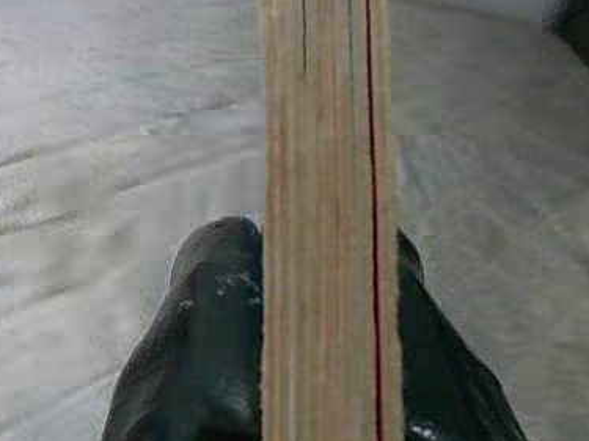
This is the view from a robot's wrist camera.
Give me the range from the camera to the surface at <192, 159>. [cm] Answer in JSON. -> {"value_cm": 71.4}
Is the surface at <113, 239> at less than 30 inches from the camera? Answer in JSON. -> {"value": true}
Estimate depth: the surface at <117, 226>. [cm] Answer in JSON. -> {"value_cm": 59.4}
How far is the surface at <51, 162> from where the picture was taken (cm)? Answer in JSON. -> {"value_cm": 64.3}
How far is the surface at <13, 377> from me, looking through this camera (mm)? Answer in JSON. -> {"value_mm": 444}
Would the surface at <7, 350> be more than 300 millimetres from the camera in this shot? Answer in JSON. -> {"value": true}
